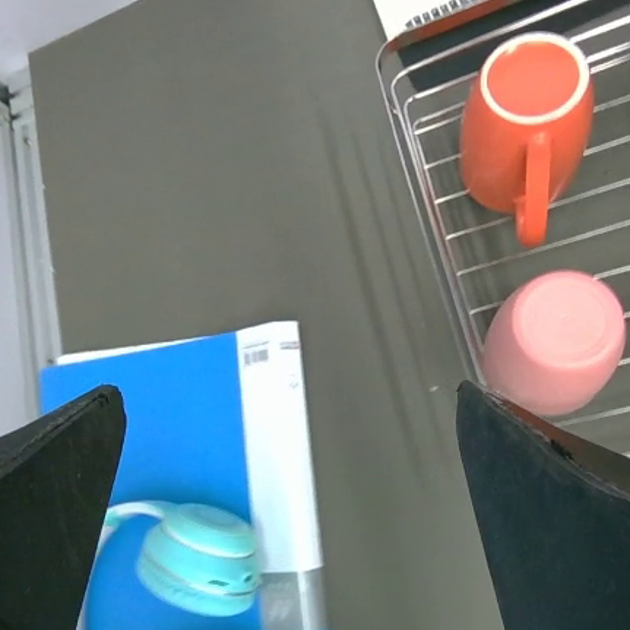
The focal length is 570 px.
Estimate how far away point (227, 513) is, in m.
0.425
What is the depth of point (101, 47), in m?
0.602
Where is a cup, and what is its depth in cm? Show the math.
Pixel: (554, 342)
Edge pixels: (500, 310), (612, 372)
Span in pixels = √((612 - 500)² + (372 - 310)²) = 128 px
Actual span ≈ 6.3 cm
Depth = focal length × actual span / span in pixels = 570 × 6.3 / 128 = 28.1 cm
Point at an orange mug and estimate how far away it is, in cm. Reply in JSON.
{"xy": [531, 101], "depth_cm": 32.0}
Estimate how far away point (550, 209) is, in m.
0.426
